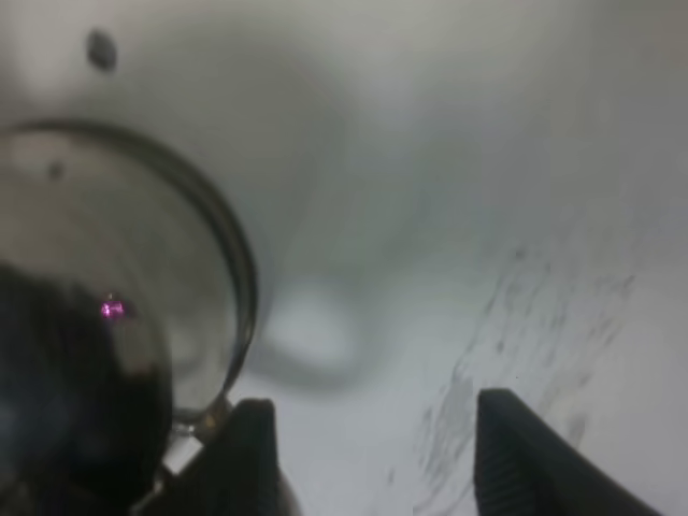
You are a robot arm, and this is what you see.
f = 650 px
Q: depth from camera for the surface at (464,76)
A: ~19.5 centimeters
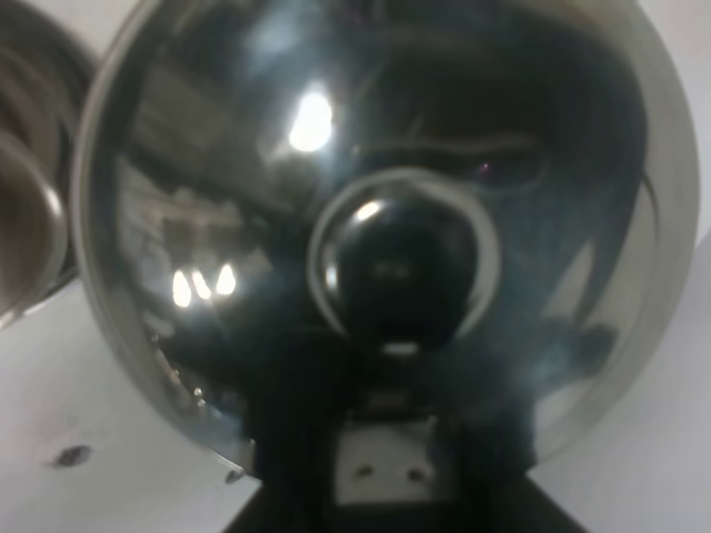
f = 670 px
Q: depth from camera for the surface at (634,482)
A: ~40.8 centimeters
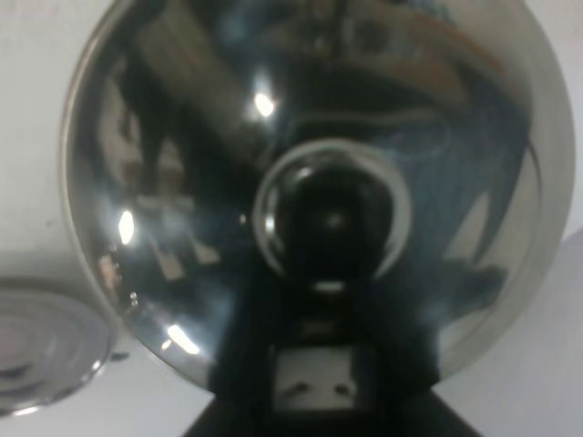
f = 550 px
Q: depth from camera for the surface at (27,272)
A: ~23.1 centimeters
